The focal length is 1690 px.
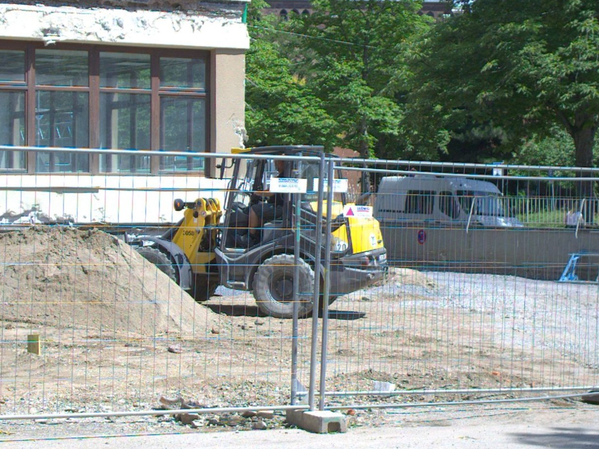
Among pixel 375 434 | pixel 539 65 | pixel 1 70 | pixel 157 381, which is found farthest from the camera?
pixel 539 65

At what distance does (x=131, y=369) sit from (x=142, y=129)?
17.2 m

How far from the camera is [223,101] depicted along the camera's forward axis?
1346 inches

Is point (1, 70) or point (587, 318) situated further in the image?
point (1, 70)

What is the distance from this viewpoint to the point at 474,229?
42.8 m

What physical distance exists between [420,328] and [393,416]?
10.3 meters

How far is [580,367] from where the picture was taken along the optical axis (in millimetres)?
18762

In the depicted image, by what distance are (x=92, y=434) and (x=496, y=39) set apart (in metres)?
32.4

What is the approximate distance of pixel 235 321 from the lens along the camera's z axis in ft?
74.0

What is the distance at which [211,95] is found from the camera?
34.0 m

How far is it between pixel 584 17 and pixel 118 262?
23.6m

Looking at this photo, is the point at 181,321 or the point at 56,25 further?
the point at 56,25

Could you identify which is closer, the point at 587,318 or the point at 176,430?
the point at 176,430

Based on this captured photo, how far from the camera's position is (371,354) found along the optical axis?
764 inches

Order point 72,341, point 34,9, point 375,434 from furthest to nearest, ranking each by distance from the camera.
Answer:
point 34,9 → point 72,341 → point 375,434

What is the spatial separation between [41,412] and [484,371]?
20.3 ft

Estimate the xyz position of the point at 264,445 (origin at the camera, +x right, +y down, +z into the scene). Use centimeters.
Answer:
(-24, 152, 1172)

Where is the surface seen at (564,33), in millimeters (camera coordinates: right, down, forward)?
(7141, -5117, 46081)

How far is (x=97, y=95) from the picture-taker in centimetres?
3934

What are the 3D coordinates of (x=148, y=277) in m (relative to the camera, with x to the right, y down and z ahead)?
(-1.97, 0.69, 22.03)

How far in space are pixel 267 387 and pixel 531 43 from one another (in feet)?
94.6

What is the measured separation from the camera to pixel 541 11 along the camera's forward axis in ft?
142

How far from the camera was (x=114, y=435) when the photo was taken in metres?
12.0
